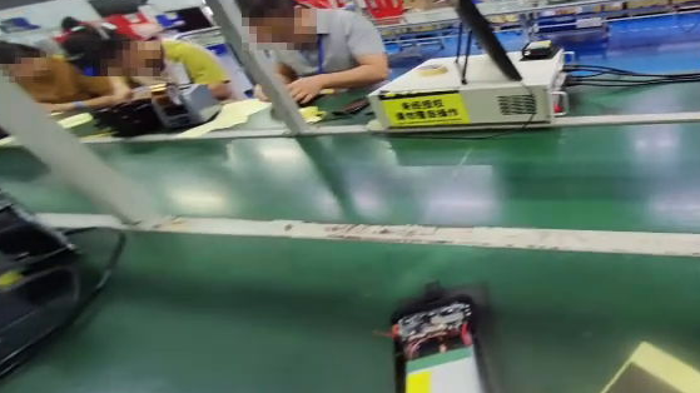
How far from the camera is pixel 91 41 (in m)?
2.004

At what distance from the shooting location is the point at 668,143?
422.3 cm

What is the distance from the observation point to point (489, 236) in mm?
514

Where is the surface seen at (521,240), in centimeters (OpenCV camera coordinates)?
(21.6, 8.1, 48.3)

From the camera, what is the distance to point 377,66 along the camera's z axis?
1.555m

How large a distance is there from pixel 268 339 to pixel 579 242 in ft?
1.214

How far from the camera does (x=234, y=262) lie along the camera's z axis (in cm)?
65.8

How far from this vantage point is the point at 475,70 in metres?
0.847

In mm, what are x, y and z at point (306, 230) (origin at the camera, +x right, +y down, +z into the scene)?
(-59, 69, 691)

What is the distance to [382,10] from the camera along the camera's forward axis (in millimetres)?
4654

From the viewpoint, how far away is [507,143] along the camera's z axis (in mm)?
869

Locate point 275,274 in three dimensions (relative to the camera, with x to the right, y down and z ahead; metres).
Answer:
(-0.084, 0.129, 0.591)

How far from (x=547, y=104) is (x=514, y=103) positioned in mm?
73

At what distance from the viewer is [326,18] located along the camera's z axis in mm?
1509
